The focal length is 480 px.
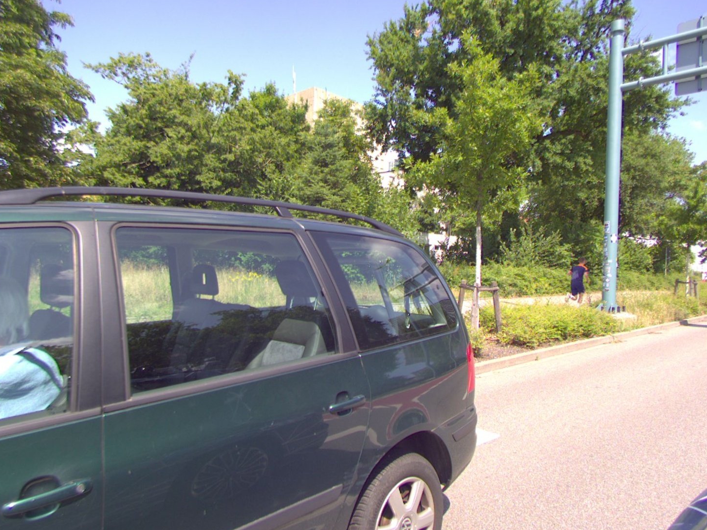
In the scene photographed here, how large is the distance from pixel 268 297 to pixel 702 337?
12552 millimetres

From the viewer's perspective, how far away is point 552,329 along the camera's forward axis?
9.62 metres

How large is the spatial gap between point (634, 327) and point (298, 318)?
10962mm

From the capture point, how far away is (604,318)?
11533mm

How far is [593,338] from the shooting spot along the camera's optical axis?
402 inches

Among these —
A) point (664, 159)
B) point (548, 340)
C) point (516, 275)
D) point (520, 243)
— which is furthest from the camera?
point (664, 159)

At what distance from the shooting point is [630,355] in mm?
8912

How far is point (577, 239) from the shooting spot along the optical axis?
27.4 metres

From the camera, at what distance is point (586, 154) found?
2417 centimetres

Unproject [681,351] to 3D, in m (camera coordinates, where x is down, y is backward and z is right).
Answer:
(1.54, -9.40, 5.98)

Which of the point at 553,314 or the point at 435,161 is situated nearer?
the point at 435,161

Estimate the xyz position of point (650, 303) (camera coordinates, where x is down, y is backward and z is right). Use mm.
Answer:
(1077, -14558, 8430)

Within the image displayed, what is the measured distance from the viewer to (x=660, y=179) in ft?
115

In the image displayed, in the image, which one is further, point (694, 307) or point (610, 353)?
point (694, 307)

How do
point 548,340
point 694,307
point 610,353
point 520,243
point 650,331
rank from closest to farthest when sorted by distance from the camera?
point 610,353 → point 548,340 → point 650,331 → point 694,307 → point 520,243

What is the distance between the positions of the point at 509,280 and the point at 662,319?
7.63 meters

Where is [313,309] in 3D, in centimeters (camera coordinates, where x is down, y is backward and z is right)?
(32, -366, -31)

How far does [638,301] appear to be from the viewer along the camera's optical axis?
1491 centimetres

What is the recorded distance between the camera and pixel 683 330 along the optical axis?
42.2 ft

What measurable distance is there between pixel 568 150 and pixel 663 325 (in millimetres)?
13365

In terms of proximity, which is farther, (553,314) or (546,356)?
(553,314)

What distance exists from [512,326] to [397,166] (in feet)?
11.5

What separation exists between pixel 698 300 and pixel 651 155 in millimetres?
20244
